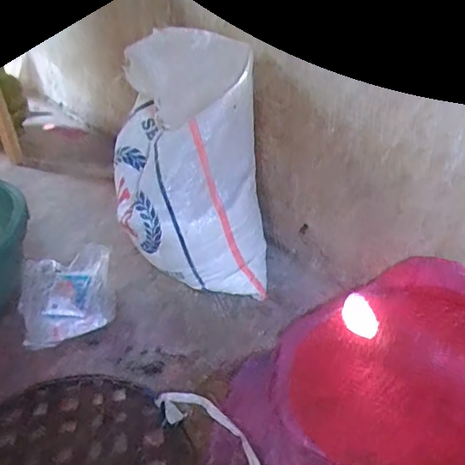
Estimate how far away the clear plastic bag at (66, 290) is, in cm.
94.6
